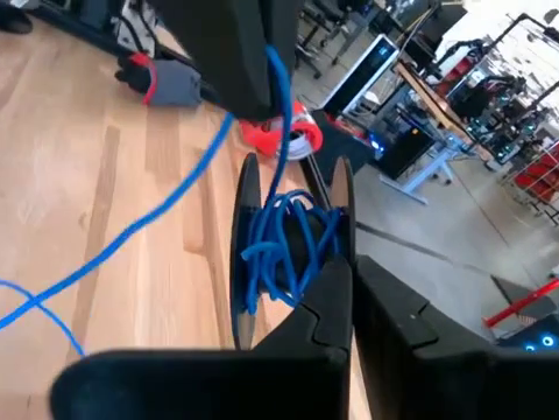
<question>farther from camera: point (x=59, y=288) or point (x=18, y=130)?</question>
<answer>Point (x=18, y=130)</answer>
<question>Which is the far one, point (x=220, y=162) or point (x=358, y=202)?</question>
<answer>Point (x=358, y=202)</answer>
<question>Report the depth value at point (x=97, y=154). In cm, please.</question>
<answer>40.5 cm</answer>
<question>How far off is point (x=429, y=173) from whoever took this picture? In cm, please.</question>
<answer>332.1 cm</answer>
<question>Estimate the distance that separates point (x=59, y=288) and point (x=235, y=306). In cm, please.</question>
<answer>22.2 cm</answer>
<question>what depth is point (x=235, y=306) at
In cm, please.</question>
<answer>12.9 cm</answer>
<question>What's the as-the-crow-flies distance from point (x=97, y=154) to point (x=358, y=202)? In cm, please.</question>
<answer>236.2 cm</answer>
